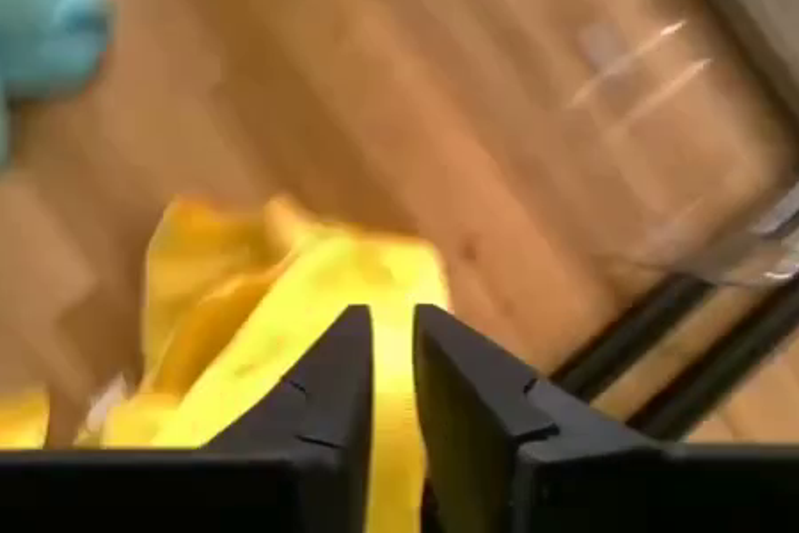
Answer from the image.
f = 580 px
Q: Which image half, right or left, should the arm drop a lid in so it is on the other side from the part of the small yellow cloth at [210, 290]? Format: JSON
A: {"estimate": "right"}
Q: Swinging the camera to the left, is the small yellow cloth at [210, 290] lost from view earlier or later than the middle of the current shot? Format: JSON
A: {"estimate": "later"}
